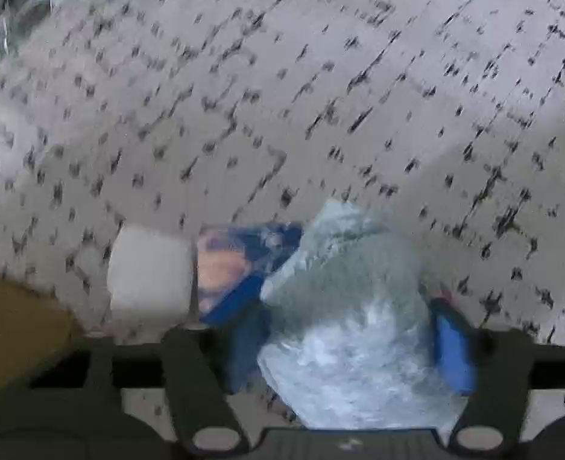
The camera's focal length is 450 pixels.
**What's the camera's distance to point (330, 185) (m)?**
0.24 m

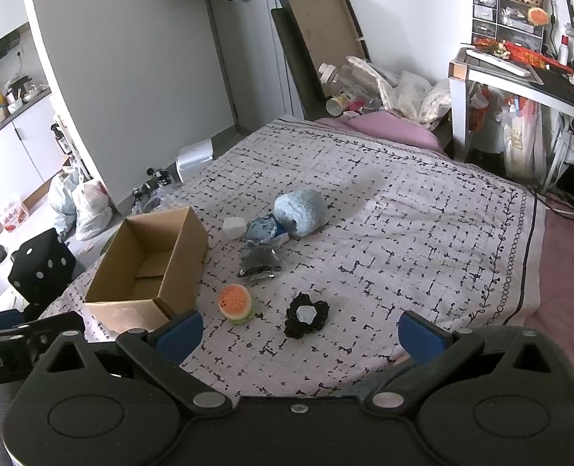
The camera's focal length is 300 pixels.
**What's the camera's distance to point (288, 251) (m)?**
0.51 m

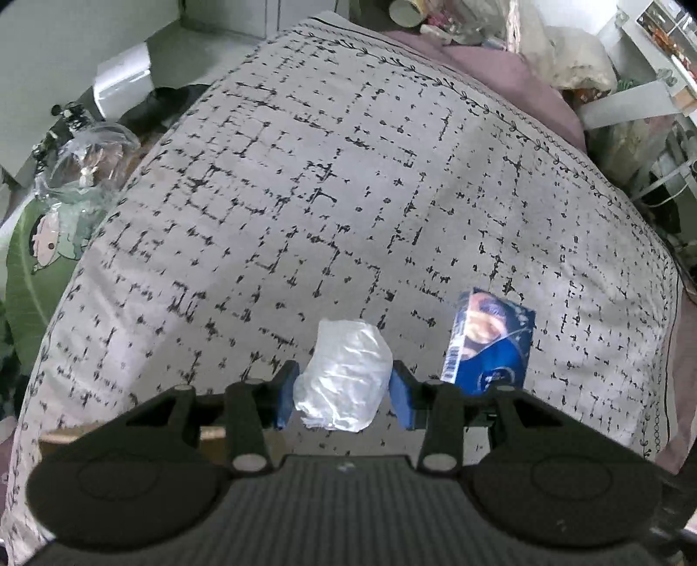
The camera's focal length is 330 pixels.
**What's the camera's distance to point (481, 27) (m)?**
0.39 m

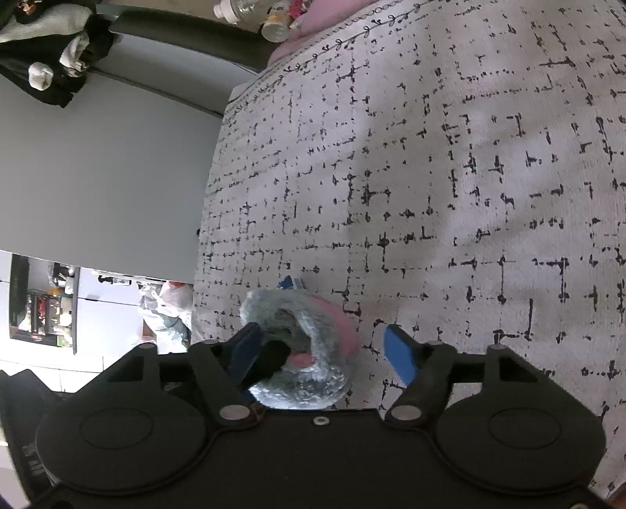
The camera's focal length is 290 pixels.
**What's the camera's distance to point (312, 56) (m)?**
0.32 m

